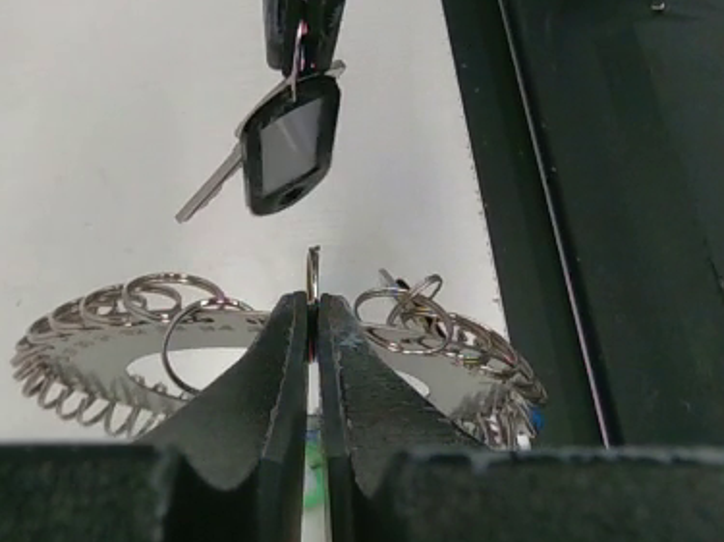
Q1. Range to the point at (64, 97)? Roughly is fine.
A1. Somewhere near 15 inches.

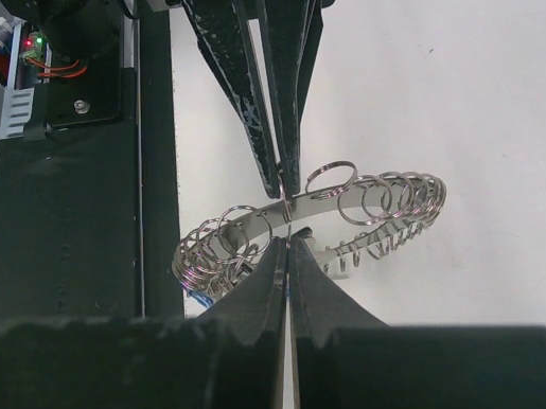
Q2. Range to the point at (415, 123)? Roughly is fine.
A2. Somewhere near 15 inches.

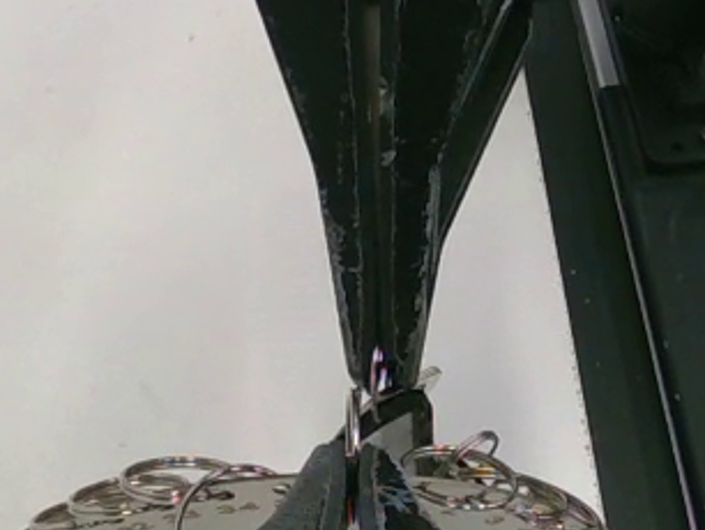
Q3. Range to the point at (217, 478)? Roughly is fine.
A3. Somewhere near 7 inches.

